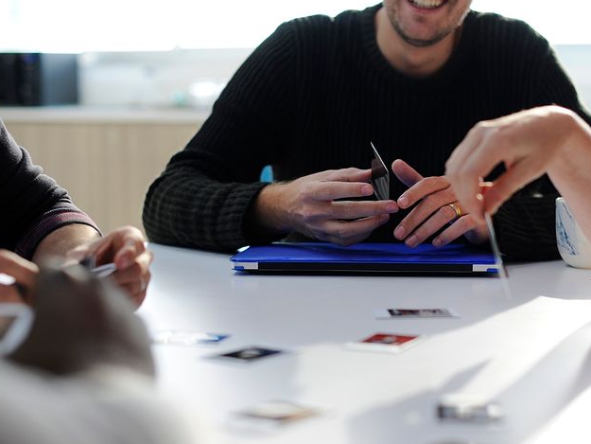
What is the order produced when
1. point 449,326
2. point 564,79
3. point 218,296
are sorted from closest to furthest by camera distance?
point 449,326 < point 218,296 < point 564,79

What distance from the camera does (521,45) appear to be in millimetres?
2293

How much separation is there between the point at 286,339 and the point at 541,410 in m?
0.37

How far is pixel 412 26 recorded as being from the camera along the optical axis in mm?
2243

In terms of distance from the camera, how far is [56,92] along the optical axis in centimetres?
449

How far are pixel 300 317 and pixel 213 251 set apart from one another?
67 centimetres

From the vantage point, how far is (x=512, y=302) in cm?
138

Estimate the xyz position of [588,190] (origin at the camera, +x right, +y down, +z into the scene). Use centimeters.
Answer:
(44, -5, 145)

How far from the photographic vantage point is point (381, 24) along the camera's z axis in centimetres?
235

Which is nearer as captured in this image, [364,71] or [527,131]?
[527,131]

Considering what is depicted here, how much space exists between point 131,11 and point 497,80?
2.59 m

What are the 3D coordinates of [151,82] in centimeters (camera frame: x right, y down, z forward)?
(-66, -64, 462)

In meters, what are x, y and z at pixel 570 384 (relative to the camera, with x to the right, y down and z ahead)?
(0.27, 0.16, 0.95)

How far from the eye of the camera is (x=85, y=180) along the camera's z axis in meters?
4.05

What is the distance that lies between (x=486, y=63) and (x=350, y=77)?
12.7 inches

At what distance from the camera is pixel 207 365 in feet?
3.37

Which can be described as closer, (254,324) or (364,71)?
(254,324)

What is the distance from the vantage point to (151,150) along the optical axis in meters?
3.95

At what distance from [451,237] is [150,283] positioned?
519 mm

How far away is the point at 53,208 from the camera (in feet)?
5.88

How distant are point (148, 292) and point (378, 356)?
1.75 ft

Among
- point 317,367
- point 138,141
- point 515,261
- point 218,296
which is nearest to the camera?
point 317,367
